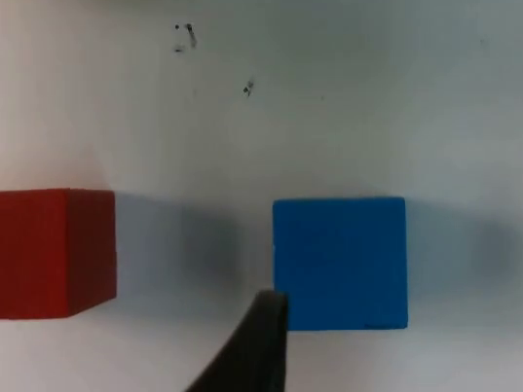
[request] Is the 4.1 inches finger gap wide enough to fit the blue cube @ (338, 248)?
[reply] Yes.
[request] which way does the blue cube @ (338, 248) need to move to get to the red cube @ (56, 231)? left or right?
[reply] Left.
